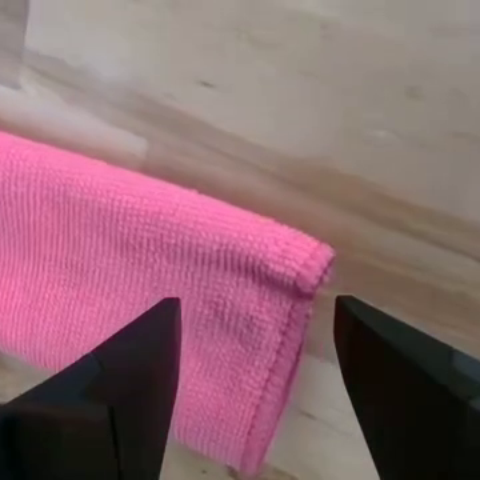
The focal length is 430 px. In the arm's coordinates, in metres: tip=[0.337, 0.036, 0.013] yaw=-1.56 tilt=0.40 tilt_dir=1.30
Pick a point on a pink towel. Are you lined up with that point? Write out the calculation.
Pink towel: at (28, 240)
Where the gripper would land: (264, 312)
Offset right in the image ≈ -0.074 m
Offset up in the image ≈ 0.013 m
Image right, in the arm's axes = (cos(yaw), sin(yaw)) = (cos(-1.56), sin(-1.56)) = (0.011, -1.000)
Image up, in the arm's axes = (-sin(yaw), cos(yaw)) = (1.000, 0.011)
Move = offset right * image right + offset up * image up = -0.074 * (0.011, -1.000) + 0.013 * (1.000, 0.011) = (0.012, 0.074) m
Target = tip + move = (0.337, 0.036) + (0.012, 0.074) = (0.349, 0.110) m
Distance to move = sqrt(0.012^2 + 0.074^2) = 0.075 m
Lined up (within 0.02 m)? 0.075 >= 0.02, so no
